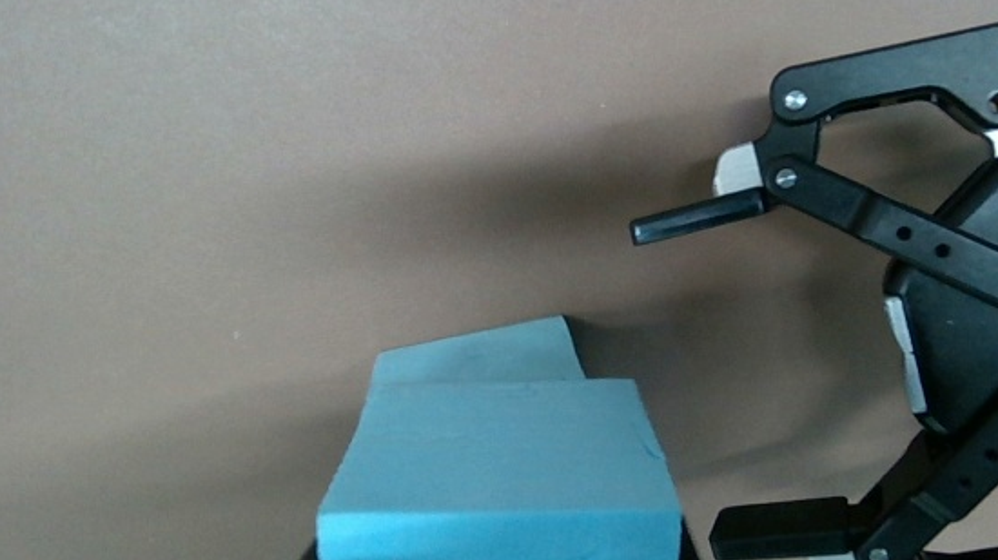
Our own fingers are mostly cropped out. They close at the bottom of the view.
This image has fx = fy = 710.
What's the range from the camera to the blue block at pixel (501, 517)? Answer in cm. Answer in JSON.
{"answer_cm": 11.6}
